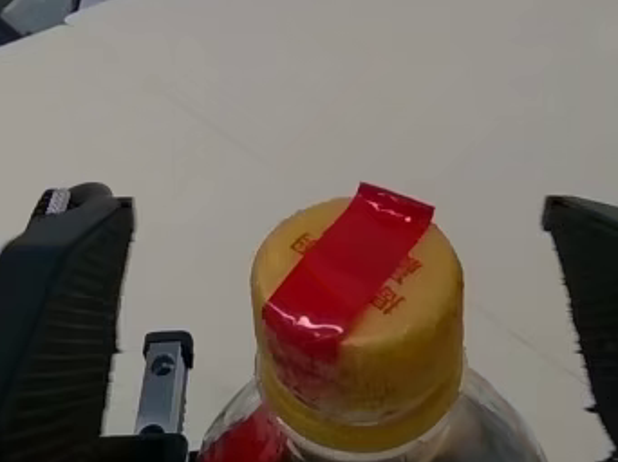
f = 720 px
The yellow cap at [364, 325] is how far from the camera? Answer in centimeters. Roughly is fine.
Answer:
It's 9 cm away.
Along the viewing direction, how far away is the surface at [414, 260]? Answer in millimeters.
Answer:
The camera is 95 mm from the surface at [414, 260].
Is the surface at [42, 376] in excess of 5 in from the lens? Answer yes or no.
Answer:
No
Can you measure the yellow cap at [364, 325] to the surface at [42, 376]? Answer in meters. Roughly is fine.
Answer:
Estimated: 0.04 m.
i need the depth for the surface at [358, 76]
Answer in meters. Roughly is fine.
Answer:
Estimated at 0.54 m.
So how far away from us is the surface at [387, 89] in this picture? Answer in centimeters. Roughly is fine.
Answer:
Around 52 cm.
